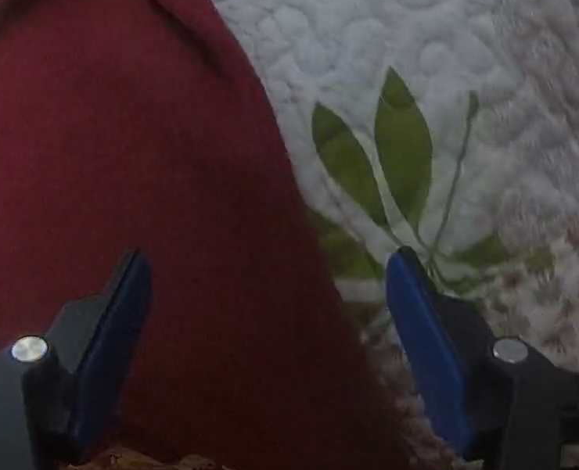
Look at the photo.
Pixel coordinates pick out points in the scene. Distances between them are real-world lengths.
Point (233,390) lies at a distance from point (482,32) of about 182 mm.
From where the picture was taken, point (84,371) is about 80 mm away.
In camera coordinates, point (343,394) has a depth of 189 mm.
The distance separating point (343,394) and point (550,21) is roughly 177 mm.
